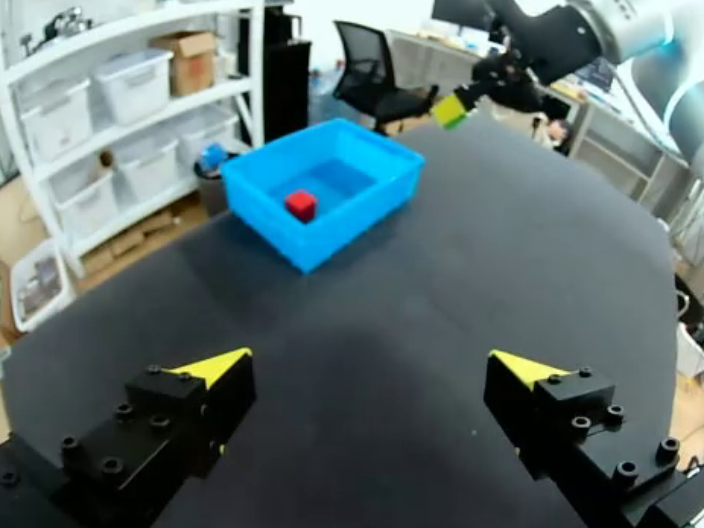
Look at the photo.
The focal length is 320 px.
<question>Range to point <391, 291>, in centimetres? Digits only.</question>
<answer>35.5</answer>
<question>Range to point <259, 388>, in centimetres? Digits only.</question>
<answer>26.6</answer>
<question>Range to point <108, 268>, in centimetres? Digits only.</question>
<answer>118.4</answer>
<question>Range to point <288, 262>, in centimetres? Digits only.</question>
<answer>37.1</answer>
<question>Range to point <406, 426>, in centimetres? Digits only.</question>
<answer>25.5</answer>
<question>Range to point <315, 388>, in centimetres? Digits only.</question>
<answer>27.2</answer>
